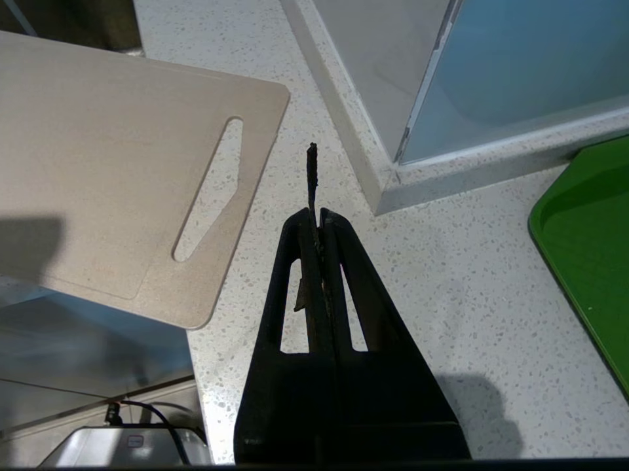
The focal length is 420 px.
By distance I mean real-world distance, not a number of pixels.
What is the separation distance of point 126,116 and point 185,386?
2.732ft

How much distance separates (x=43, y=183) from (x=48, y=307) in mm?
134

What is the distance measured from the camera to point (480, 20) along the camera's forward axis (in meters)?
0.218

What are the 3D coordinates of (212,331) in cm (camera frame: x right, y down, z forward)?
(-7.4, 7.0, 30.2)

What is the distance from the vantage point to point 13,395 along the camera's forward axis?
0.684 m

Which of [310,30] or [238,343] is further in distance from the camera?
[310,30]

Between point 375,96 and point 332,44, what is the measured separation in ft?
0.276

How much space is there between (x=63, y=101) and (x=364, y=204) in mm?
303

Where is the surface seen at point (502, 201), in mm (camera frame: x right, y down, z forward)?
(154, -28, 363)

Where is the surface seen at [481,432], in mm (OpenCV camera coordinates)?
(109, 130, 286)

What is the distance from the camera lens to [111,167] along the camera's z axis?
0.358m

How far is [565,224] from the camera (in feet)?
1.178

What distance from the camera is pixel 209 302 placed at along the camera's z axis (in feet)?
1.015

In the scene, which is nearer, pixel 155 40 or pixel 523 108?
pixel 523 108

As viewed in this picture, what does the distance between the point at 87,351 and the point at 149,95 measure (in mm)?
389

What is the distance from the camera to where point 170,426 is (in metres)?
0.824

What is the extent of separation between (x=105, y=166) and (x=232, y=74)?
0.149 m

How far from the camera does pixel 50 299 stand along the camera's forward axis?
0.384m

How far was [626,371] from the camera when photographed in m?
0.307

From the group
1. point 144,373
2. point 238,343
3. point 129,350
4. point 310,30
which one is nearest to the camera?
point 238,343

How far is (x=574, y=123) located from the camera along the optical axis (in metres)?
0.345

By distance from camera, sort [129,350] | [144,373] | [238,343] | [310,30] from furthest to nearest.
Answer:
1. [144,373]
2. [129,350]
3. [310,30]
4. [238,343]
